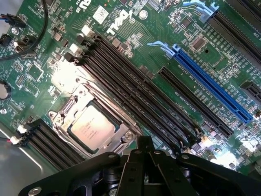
How far away from the viewer does the spot at pixel (x=65, y=148) sit? Reply in plain English. The photo places the spot at pixel (x=65, y=148) at a depth of 19.5 centimetres.
The spot at pixel (x=253, y=107) is how far from the camera? Reply in plain English. The scene depth at the spot at pixel (x=253, y=107) is 14.7 centimetres.
Report the depth value at the metal-framed socket @ (x=92, y=123). Reply in plain English. The depth of the metal-framed socket @ (x=92, y=123) is 17.5 centimetres.
If you stretched a string from the spot at pixel (x=33, y=157) straight to the metal-framed socket @ (x=92, y=123), how long would it be? Reply in plain English. The Euclidean distance from the spot at pixel (x=33, y=157) to the metal-framed socket @ (x=92, y=123) measures 10.2 centimetres.
Depth estimate for the spot at pixel (x=176, y=130), please. Reply in plain English. Along the camera's viewing axis, the spot at pixel (x=176, y=130) is 16.3 centimetres out.
